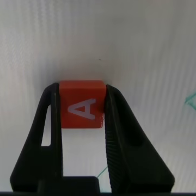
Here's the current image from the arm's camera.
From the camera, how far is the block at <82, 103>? 0.113 m
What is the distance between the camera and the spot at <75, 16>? 0.104 m
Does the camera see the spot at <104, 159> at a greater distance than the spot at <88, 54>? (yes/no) yes
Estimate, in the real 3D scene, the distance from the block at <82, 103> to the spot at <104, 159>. 0.066 m
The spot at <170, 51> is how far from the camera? 0.124 m
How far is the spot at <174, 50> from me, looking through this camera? 0.124 m
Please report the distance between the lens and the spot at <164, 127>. 0.148 m
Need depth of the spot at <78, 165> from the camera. 0.152 m
